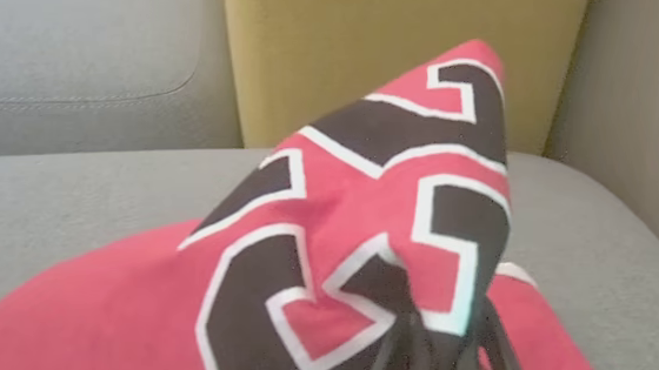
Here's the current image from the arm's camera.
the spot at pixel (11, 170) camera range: 398mm
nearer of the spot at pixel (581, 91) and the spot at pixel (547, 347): The spot at pixel (547, 347)
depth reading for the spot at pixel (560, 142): 588mm
